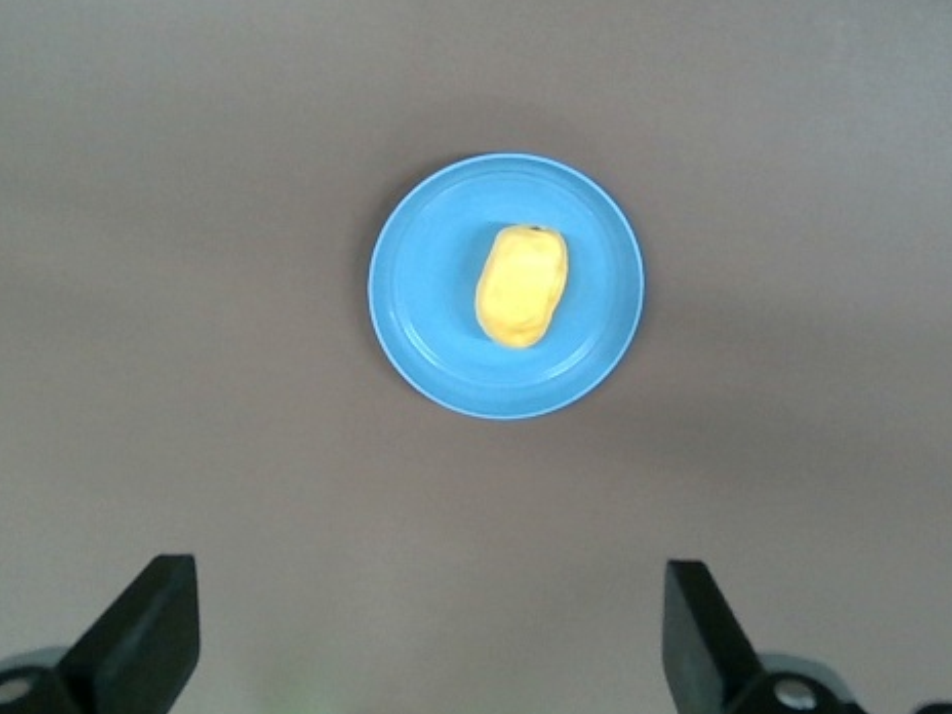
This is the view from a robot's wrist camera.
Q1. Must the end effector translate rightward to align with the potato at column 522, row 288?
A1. yes

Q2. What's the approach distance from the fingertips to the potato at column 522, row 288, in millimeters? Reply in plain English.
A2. The axial distance from the jaws to the potato at column 522, row 288 is 386mm.

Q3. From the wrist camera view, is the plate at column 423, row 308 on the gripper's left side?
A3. yes

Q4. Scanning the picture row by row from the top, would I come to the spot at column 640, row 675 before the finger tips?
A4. No.

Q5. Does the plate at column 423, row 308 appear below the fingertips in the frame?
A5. No.

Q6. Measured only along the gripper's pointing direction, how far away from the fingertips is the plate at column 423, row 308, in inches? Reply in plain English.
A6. The forward offset of the plate at column 423, row 308 from the gripper's fingertips along the tool axis is 16.7in.

